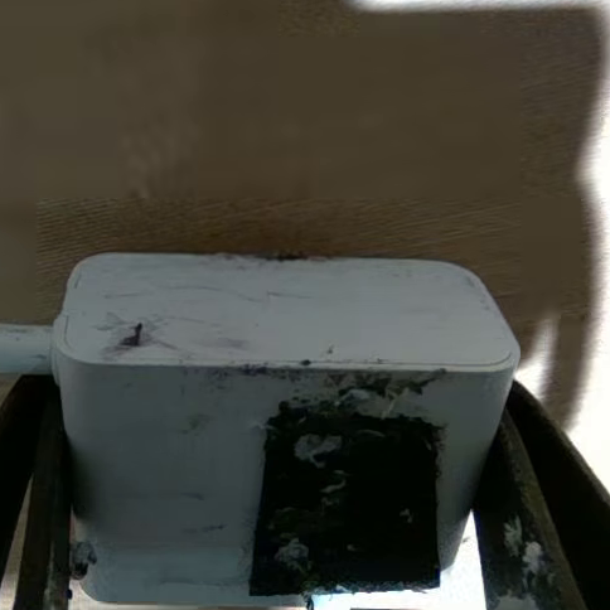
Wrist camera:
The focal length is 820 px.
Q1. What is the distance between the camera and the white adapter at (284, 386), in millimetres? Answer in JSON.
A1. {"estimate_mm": 98}

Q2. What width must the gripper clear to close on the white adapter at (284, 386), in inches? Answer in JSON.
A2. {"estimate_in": 2.1}

